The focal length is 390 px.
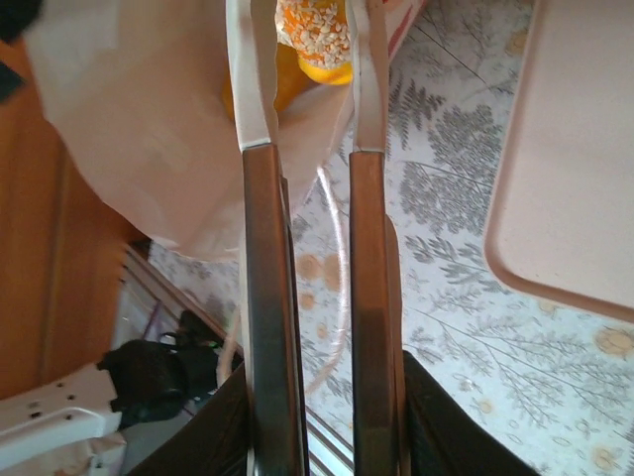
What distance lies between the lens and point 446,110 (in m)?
0.321

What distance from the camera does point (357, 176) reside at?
0.079 metres

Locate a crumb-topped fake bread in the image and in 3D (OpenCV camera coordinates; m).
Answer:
(315, 35), at (-0.001, -0.072, 0.135)

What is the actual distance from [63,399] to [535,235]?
44.3 centimetres

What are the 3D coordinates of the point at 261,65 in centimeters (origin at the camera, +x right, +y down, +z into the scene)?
(-1.2, -3.7, 8.2)

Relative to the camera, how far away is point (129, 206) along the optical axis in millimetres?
238

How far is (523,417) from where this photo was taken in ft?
0.948

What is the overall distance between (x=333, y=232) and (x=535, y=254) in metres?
0.190

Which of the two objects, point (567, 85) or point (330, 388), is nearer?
point (567, 85)

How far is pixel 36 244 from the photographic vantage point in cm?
59.4

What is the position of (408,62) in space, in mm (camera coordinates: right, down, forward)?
(80, -159, 342)

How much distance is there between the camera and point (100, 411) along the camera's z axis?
0.377 m

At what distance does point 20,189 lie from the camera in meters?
0.549

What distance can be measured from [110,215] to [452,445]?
0.718 meters

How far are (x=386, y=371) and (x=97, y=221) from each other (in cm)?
70.0

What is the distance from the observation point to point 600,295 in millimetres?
254

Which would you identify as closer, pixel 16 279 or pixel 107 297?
pixel 16 279

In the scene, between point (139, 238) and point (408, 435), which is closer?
point (408, 435)
